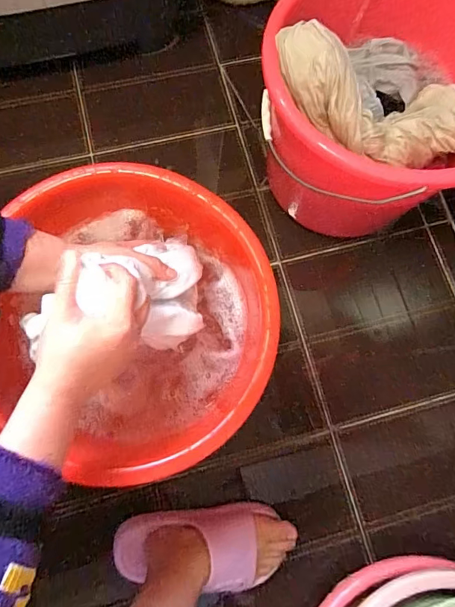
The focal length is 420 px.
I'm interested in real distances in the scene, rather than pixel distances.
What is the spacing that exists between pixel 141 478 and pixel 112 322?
168mm

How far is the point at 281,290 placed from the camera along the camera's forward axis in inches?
30.50

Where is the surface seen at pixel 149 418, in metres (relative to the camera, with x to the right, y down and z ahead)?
(-0.100, 0.137, 0.546)

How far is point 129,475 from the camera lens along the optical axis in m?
0.43

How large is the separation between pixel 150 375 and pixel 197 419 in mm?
83

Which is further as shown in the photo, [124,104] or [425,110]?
[124,104]

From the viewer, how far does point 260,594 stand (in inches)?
31.08

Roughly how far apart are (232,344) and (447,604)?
38.3 centimetres

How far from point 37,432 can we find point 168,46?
0.80 meters

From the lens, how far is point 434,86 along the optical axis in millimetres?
628

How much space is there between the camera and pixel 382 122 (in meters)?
0.59

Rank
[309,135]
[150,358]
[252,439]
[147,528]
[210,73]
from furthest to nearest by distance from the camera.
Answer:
[210,73] → [252,439] → [147,528] → [150,358] → [309,135]

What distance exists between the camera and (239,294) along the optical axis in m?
0.57

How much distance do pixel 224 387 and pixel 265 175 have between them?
449 mm

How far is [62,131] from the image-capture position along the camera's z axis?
88.5 cm

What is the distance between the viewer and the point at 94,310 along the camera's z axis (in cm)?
37.1

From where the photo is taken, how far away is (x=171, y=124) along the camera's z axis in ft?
2.98

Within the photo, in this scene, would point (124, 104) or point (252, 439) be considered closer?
point (252, 439)

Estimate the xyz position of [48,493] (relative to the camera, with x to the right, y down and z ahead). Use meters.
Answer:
(-0.129, 0.131, 0.316)

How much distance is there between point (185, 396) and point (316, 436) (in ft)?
0.97

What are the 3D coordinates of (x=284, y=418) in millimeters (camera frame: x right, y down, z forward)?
(95, 187, 756)

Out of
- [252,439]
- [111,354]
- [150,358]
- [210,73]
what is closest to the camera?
[111,354]

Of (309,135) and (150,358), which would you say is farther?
(150,358)
